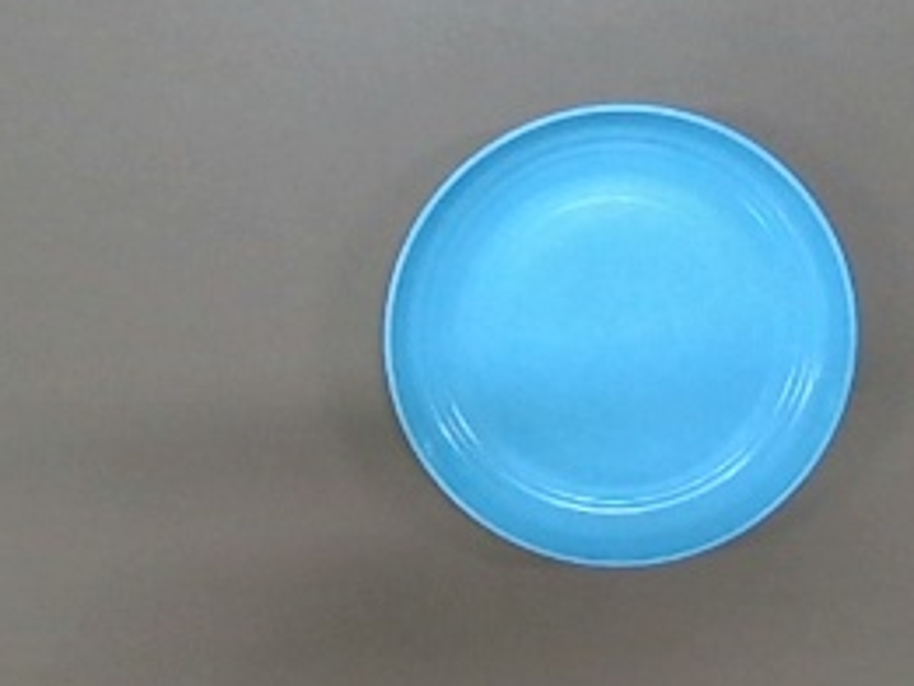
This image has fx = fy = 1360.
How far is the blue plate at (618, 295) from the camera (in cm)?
56.7
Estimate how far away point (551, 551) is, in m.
0.586
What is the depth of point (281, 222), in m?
0.588
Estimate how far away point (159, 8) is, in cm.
57.4
